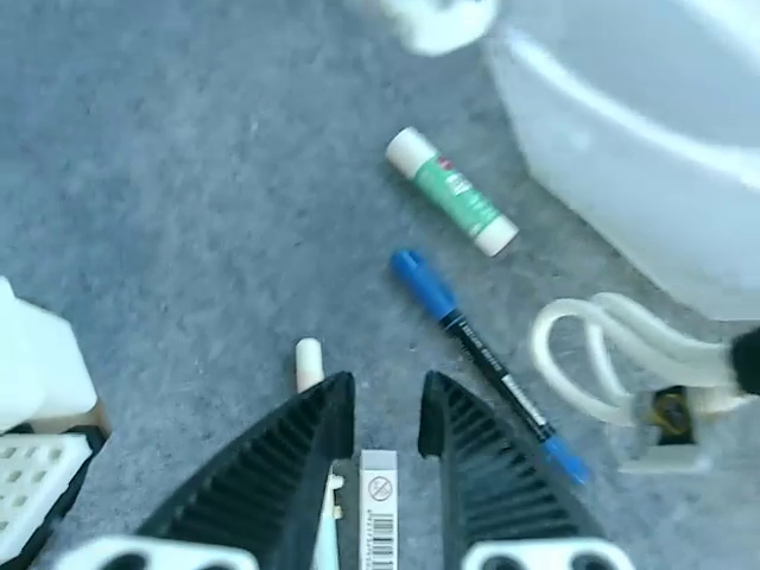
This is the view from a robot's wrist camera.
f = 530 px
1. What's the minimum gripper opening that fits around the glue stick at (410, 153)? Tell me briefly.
roughly 2.0 centimetres
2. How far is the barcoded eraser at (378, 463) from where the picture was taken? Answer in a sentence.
It's about 23.1 centimetres away.
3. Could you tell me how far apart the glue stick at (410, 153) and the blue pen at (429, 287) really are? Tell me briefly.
Around 7.3 centimetres, point to point.
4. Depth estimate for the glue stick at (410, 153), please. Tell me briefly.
28.2 centimetres from the camera.
